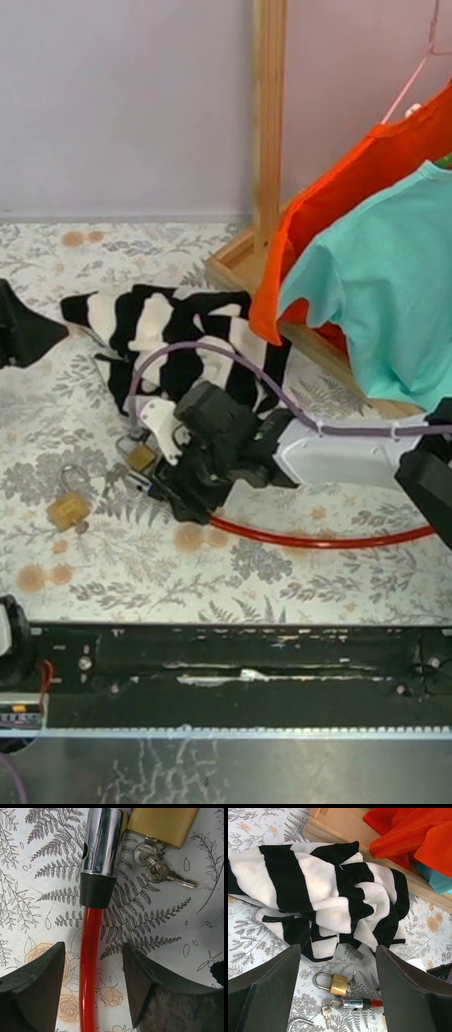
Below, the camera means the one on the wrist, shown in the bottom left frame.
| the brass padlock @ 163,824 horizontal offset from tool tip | right 4.2 cm |
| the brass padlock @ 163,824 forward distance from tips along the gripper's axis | 4.1 cm |
